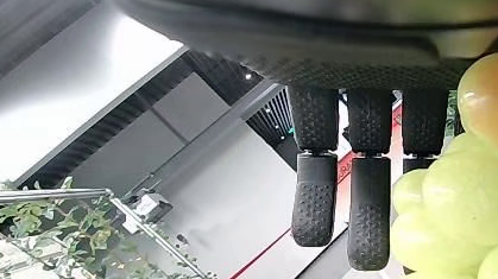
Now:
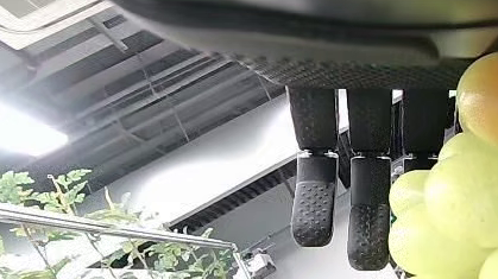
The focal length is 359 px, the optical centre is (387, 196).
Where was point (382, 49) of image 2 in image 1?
on the gripper
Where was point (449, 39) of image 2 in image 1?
on the gripper
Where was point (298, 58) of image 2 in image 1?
on the gripper
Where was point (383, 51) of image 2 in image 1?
on the gripper
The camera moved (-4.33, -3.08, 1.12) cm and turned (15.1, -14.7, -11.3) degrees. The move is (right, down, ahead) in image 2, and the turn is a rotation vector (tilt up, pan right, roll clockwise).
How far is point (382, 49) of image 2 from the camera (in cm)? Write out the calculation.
Match in image 1: it moves with the camera, so can't triangulate
Depth by eye ≈ 6.2 cm
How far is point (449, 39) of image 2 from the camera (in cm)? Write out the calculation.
Match in image 1: it moves with the camera, so can't triangulate
Depth by eye ≈ 6.1 cm
